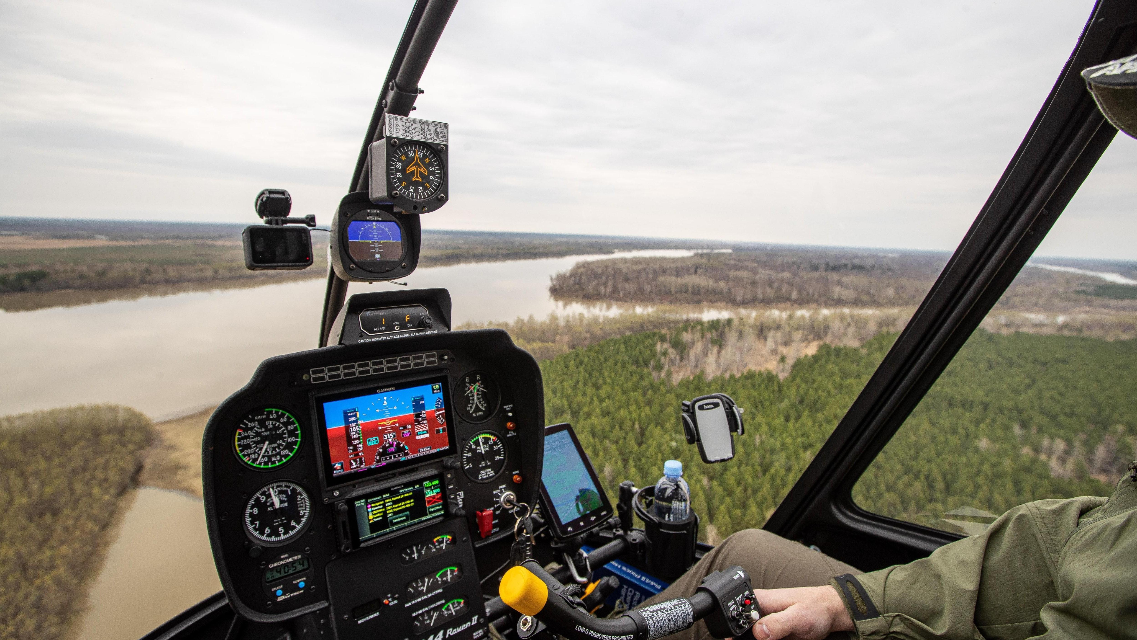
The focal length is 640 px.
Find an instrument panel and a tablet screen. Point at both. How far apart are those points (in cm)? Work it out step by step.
Instrument panel: at (373, 483), depth ≈ 75.7 cm
Tablet screen: at (571, 484), depth ≈ 94.7 cm
Gap in the image plane ≈ 24.0 cm
Depth gap = 94.7 - 75.7 = 19.0 cm
Distance = √(gap in the image plane² + depth gap²) = √(24.0² + 19.0²) = 30.6 cm
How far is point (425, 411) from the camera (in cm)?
79.3
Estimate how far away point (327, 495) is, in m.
0.73
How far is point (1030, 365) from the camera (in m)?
0.85
